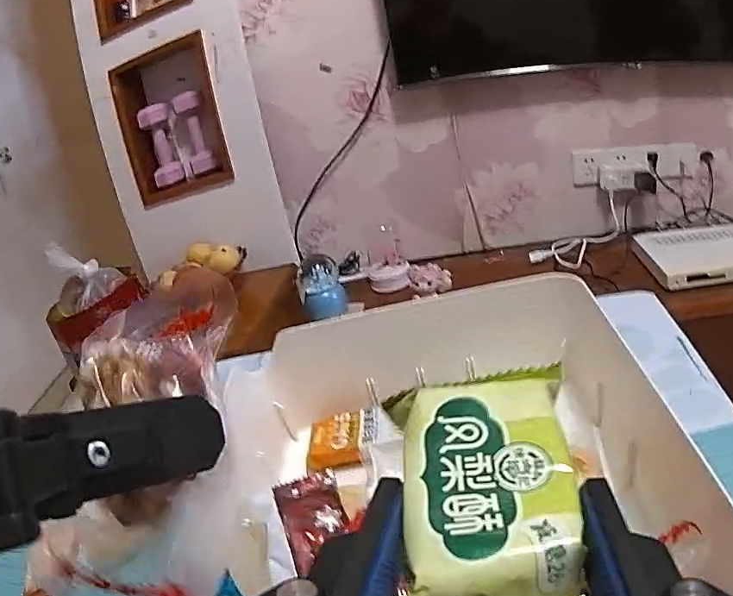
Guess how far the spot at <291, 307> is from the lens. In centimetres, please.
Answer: 121.2cm
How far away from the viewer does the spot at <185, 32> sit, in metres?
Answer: 1.111m
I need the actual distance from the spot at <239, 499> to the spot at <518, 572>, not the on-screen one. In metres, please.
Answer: 0.235m
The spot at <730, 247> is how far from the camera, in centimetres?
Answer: 100.5cm
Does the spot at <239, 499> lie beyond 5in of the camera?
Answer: Yes
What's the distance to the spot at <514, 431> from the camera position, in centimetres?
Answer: 11.8cm
